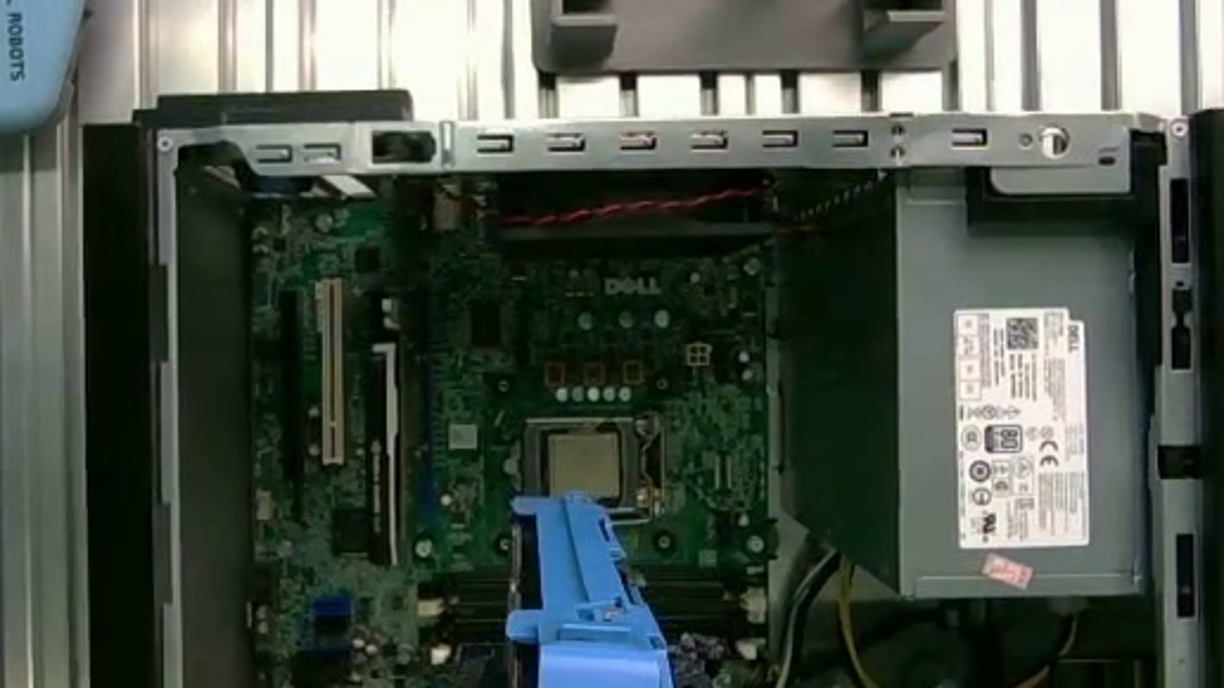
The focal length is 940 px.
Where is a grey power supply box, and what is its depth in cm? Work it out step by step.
Pixel: (950, 459)
Edges: (960, 173), (967, 595)
Size in the image = sqrt((967 - 960)^2 + (595 - 173)^2) = 422 px
True size ≈ 13.7 cm
Depth = focal length * true size / size in the image = 940 * 13.7 / 422 = 30.5 cm
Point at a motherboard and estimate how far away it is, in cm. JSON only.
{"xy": [449, 371], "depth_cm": 44.5}
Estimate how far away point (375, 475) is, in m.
0.37
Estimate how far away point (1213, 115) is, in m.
0.29
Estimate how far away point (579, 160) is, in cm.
28.8
